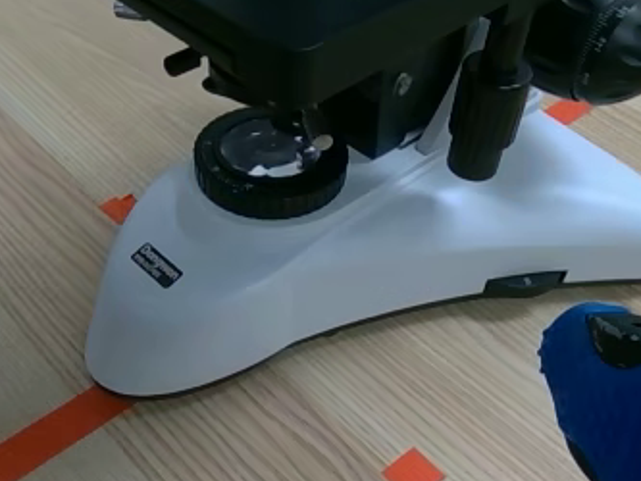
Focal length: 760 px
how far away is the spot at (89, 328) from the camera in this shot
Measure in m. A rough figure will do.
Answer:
That's 0.33 meters.
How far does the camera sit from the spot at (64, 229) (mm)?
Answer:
Roughly 404 millimeters from the viewpoint.
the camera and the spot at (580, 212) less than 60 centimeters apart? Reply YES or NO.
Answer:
YES
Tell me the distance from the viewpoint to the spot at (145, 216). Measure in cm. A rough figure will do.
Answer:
Maybe 33 centimeters.
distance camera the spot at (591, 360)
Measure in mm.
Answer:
About 104 millimeters from the camera.
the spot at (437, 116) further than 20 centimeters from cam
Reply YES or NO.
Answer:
YES
